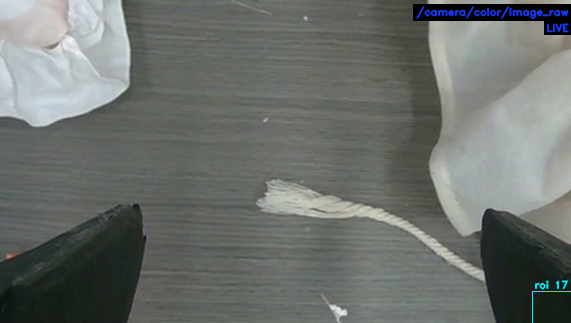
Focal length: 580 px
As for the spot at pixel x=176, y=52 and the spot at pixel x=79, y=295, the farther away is the spot at pixel x=176, y=52.
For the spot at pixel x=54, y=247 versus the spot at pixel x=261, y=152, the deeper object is the spot at pixel x=261, y=152.
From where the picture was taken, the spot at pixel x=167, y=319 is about 352 mm away.
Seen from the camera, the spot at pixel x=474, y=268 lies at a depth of 353 mm.
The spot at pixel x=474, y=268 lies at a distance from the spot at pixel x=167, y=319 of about 191 mm.
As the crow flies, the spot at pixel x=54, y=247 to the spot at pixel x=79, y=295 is 10 mm.
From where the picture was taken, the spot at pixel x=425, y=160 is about 364 mm away.
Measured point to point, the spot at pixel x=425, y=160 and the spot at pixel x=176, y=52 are 174 mm apart.
